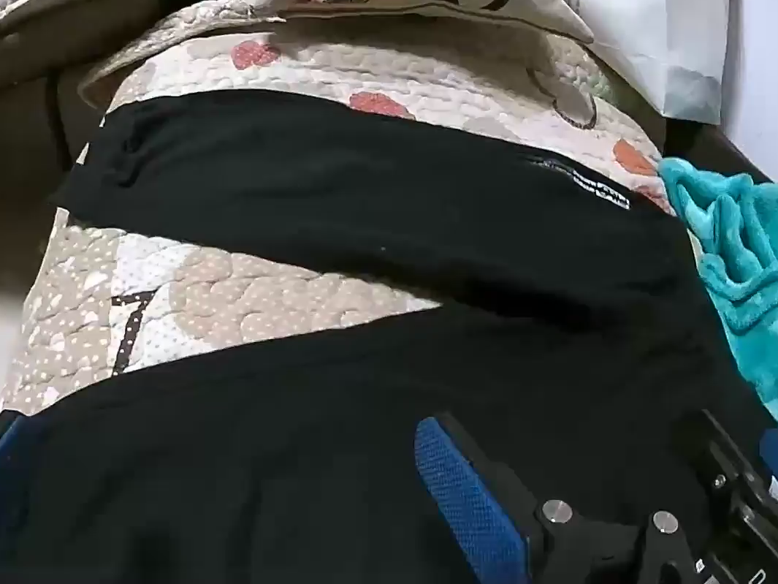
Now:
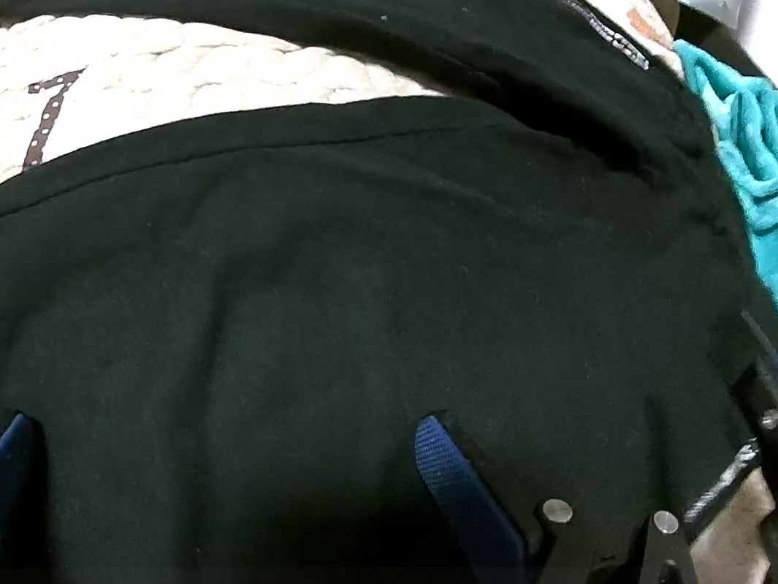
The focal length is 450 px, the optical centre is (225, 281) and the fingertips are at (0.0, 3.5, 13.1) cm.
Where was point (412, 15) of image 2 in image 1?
[407, 240]
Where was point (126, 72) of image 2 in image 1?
[189, 297]
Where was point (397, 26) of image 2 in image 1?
[393, 254]
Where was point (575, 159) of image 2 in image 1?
[534, 339]
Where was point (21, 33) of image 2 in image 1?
[96, 240]
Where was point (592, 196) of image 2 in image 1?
[552, 363]
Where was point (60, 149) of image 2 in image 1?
[143, 361]
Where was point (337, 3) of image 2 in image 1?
[348, 234]
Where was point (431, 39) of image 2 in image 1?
[420, 262]
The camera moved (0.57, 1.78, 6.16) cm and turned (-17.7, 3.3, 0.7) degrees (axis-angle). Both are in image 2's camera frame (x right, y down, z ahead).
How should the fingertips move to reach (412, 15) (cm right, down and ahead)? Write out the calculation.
In image 1: (407, 240)
Lens distortion: too large to triangulate
Estimated depth ~ 14.7 cm
Right of the camera ~ 7.5 cm
Down from the camera ~ -10.7 cm
Offset = (right, down, depth) - fingertips = (7.5, -10.7, 14.7) - (0.0, 3.5, 13.1) = (7.5, -14.2, 1.6) cm
Between the fingers? no
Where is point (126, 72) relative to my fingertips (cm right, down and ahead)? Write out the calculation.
In image 1: (189, 297)
Lens distortion: too large to triangulate
Estimated depth ~ 14.9 cm
Right of the camera ~ -3.6 cm
Down from the camera ~ -7.6 cm
Offset = (right, down, depth) - fingertips = (-3.6, -7.6, 14.9) - (0.0, 3.5, 13.1) = (-3.6, -11.1, 1.8) cm
Between the fingers? no
